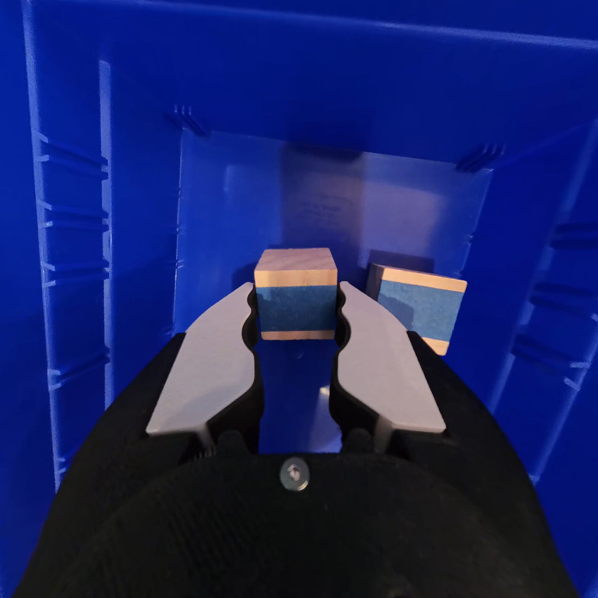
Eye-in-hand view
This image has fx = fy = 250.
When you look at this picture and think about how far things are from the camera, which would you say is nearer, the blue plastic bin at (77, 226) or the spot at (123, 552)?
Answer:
The spot at (123, 552).
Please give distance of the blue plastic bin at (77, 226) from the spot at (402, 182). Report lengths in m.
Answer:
~0.163 meters.
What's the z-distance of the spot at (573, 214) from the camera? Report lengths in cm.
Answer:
~9.4 centimeters.
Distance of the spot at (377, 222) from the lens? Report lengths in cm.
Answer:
~15.2 centimeters.
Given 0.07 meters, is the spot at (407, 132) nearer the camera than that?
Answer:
No.
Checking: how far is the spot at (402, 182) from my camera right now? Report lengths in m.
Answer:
~0.146 meters.
